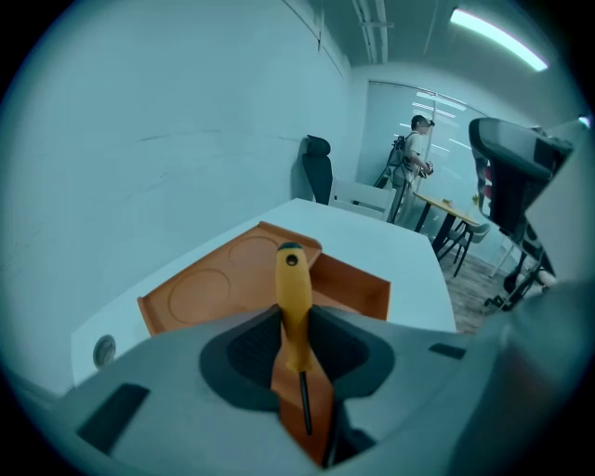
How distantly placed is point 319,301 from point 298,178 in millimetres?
1104

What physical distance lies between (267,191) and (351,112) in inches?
86.67

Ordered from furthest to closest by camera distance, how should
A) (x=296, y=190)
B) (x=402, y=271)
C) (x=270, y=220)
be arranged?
1. (x=296, y=190)
2. (x=270, y=220)
3. (x=402, y=271)

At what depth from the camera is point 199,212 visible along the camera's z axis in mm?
525

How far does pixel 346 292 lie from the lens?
228 mm

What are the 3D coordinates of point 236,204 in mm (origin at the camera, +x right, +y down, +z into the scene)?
(-306, -173, 691)

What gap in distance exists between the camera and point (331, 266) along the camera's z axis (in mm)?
230

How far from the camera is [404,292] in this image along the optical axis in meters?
0.237

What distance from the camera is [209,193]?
53.9 cm

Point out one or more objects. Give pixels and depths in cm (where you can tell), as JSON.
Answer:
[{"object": "yellow handle", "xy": [294, 297], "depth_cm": 10.2}, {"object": "box", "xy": [224, 284], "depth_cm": 16.4}, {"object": "person", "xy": [417, 148]}]

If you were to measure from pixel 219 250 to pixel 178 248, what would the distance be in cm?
45.2

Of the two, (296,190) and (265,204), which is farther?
(296,190)

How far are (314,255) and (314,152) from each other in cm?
108.5

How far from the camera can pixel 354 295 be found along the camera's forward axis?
0.733ft

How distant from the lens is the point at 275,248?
9.10 inches

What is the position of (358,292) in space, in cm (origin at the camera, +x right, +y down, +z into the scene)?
(11.0, 9.6, 22.3)

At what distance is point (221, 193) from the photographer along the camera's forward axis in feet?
1.948

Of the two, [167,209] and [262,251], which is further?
[167,209]
